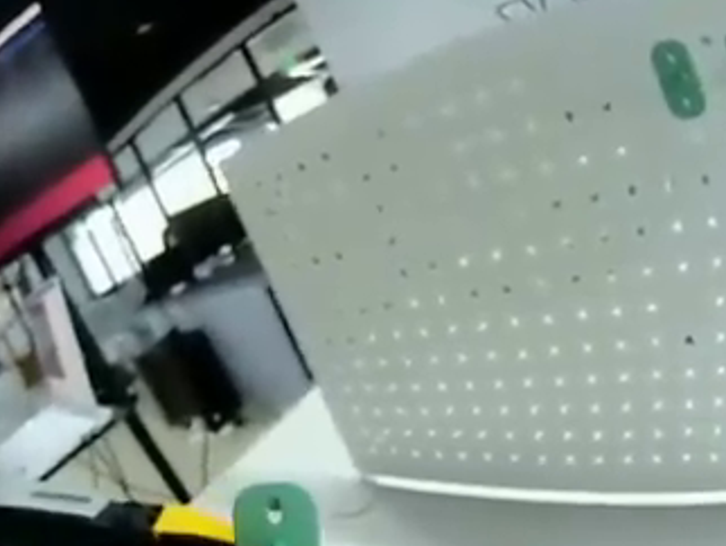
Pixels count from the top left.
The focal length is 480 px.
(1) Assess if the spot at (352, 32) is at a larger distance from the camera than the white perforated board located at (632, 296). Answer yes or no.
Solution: yes
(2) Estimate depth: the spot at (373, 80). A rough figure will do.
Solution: 0.3 m
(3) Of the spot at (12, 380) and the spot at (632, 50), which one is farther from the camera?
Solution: the spot at (12, 380)
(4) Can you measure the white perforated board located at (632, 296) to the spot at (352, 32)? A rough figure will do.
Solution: 2.8 m
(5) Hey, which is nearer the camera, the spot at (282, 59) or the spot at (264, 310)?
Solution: the spot at (264, 310)
